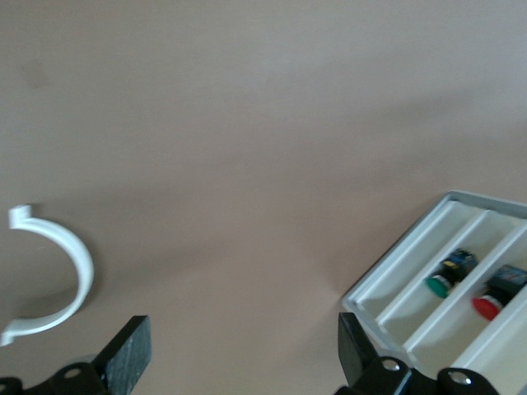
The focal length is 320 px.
The gripper's remaining advance to be level with the button at (488, 306) is 9.3 inches.
The left-right offset of the button at (488, 306) with respect to the end effector is 11.7 inches to the right.
